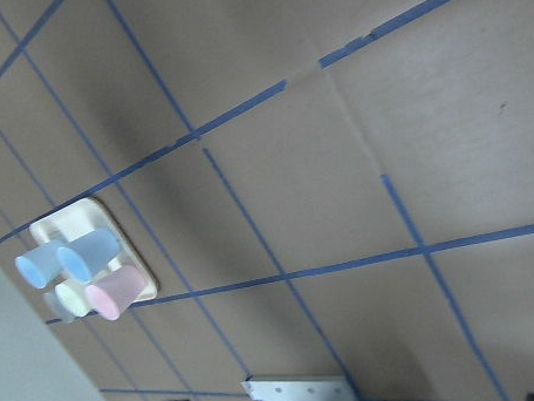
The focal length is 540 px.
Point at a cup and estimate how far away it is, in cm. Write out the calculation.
Pixel: (110, 294)
Opposite edges: (93, 307), (144, 278)
Apparent span = √((144 - 93)² + (307 - 278)²) = 59 px
True span ≈ 9.9 cm
Depth = focal length × true span / apparent span = 540 × 9.9 / 59 = 90.6 cm
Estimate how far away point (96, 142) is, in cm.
85.4
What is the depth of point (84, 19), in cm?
71.6
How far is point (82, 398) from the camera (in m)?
1.692
